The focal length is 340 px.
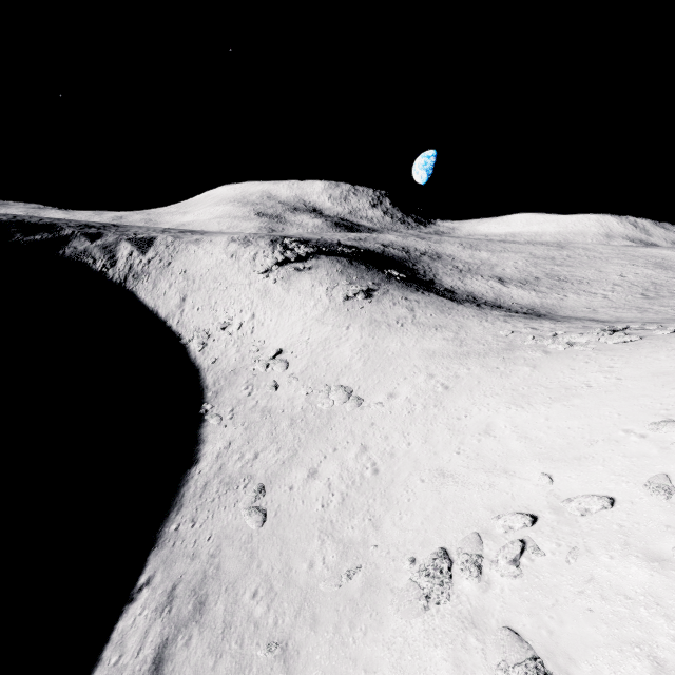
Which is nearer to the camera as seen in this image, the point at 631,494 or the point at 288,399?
the point at 631,494

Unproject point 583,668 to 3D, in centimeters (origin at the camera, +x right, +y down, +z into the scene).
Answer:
(514, 691, 705)

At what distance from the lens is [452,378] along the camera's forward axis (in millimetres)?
23734

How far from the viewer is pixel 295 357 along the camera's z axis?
112 ft

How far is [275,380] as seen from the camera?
31641mm

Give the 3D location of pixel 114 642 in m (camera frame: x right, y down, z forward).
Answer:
(-7.88, 10.79, 11.92)

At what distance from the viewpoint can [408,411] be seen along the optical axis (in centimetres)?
2191

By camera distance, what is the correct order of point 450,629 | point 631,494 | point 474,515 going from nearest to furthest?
point 450,629, point 631,494, point 474,515

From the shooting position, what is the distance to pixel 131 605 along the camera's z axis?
13.3 m

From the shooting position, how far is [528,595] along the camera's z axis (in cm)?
902

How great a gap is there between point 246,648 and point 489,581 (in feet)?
26.3

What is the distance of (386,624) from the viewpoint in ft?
32.5

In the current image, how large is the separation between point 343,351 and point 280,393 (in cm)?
746

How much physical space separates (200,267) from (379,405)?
35164mm

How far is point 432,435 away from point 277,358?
19.8m

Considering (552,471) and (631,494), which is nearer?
(631,494)

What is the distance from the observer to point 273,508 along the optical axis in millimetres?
17359

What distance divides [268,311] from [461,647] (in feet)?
119

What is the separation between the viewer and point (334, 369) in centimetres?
3078

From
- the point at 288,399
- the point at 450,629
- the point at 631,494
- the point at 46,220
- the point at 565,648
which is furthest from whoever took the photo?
the point at 46,220

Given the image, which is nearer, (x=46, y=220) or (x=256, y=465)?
(x=256, y=465)

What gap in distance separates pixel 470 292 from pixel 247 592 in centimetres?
4733

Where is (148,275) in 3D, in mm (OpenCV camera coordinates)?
(-25505, -8312, 45469)
